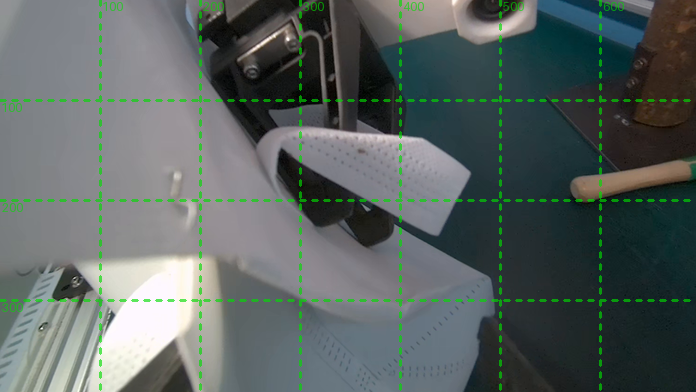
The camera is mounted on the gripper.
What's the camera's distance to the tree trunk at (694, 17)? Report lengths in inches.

10.0

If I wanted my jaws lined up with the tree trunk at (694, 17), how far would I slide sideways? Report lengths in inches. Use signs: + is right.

11.1

